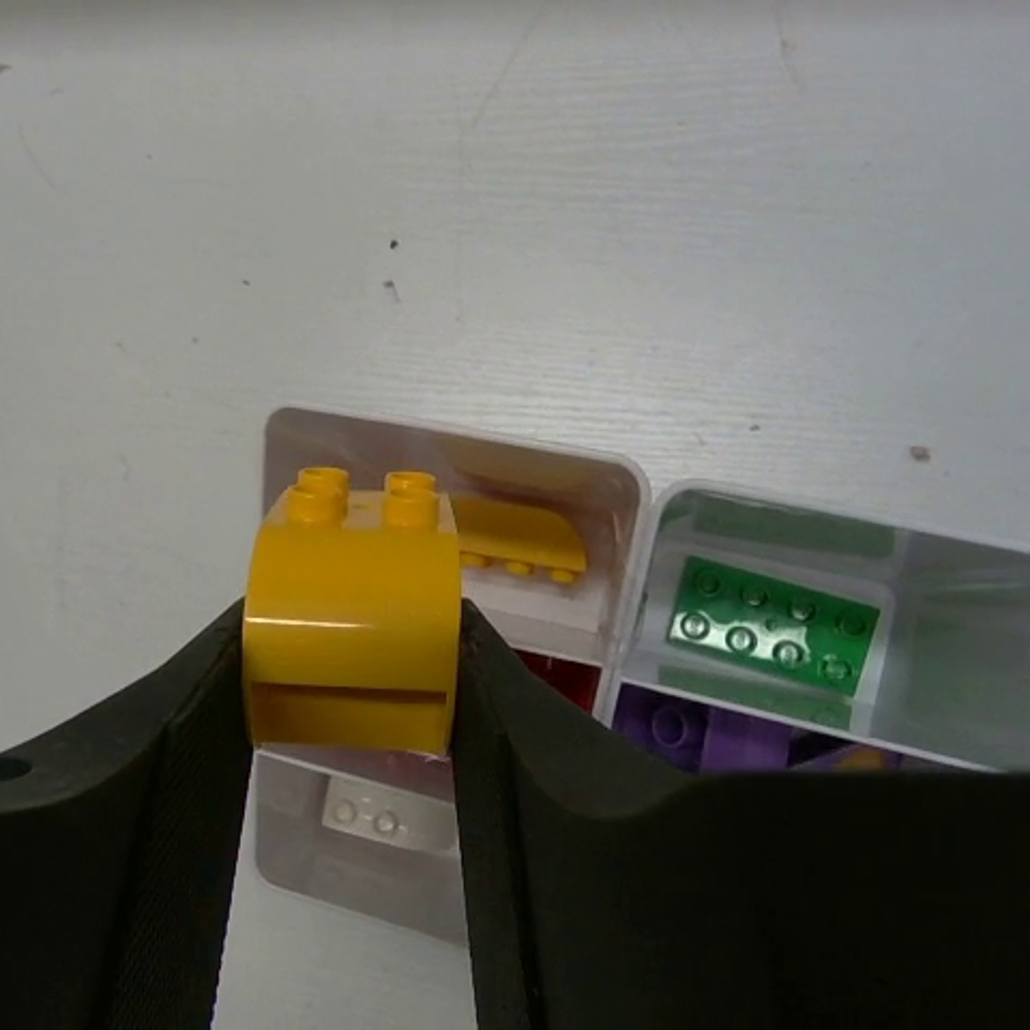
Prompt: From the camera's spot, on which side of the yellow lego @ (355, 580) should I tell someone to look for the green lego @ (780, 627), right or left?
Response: right

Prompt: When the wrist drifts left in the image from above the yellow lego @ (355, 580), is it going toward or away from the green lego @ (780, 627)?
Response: away from

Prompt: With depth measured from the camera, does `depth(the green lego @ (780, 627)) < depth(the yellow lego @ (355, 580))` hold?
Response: no

